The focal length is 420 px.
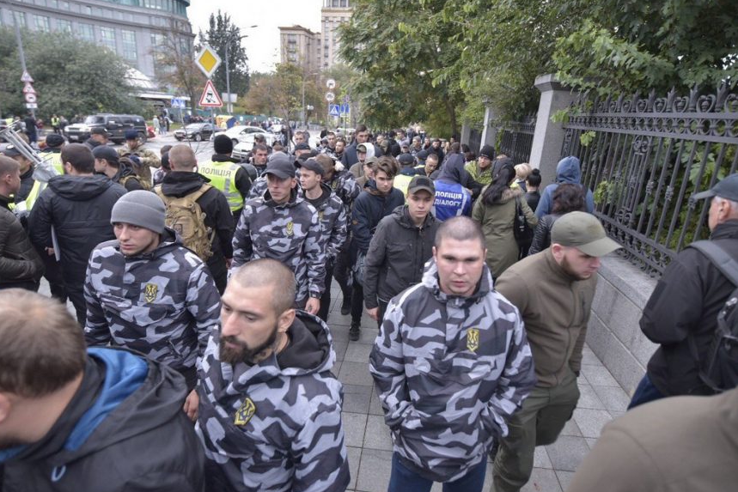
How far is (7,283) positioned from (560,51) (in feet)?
21.4

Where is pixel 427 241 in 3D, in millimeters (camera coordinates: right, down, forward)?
(508, -41, 3618)

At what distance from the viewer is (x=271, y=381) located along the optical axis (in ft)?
5.37

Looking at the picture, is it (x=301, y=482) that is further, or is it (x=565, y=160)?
(x=565, y=160)

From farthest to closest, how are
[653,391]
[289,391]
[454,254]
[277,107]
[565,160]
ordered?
[277,107] > [565,160] > [653,391] > [454,254] > [289,391]

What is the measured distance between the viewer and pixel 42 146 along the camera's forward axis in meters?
14.9

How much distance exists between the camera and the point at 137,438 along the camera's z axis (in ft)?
4.16

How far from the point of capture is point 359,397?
389cm

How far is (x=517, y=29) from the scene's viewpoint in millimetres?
6828

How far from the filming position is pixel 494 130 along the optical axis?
10.9 metres

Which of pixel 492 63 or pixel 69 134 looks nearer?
pixel 492 63

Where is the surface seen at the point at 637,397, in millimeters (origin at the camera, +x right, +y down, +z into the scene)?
(1654, 934, 2567)

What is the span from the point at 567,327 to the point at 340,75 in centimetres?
6537

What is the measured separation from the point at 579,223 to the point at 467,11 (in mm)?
6868

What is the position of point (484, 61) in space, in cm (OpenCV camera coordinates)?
(215, -342, 761)

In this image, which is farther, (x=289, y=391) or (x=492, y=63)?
(x=492, y=63)

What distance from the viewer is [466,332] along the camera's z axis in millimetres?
2031

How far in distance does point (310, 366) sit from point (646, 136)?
4.33 m

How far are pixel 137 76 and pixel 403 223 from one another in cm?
4840

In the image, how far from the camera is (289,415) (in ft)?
5.24

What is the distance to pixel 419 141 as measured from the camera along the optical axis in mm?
17900

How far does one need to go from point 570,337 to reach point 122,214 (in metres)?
2.61

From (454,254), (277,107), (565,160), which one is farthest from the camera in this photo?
(277,107)
